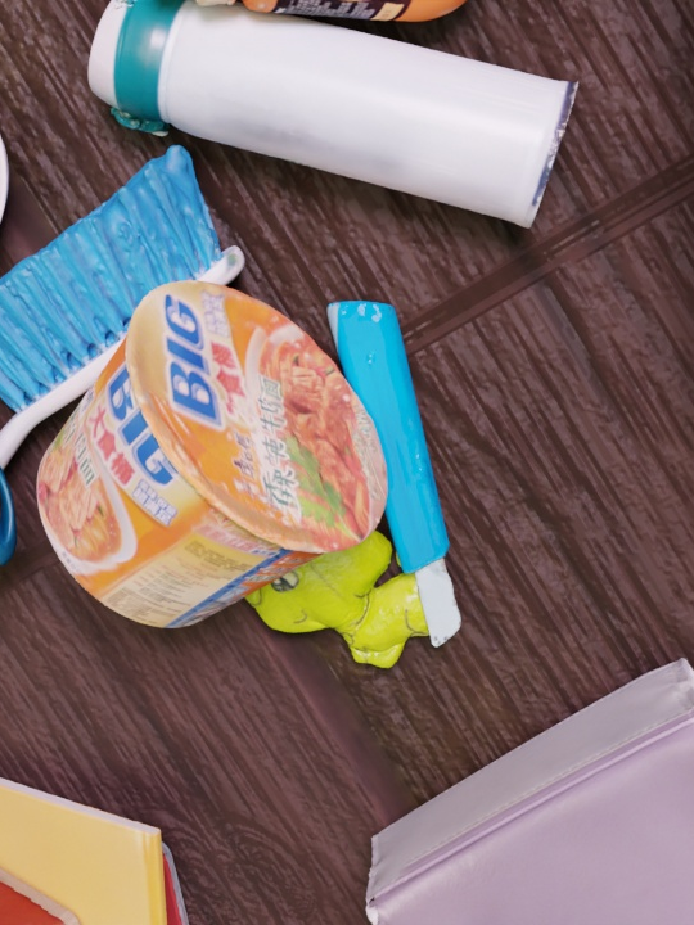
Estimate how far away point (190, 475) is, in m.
0.52
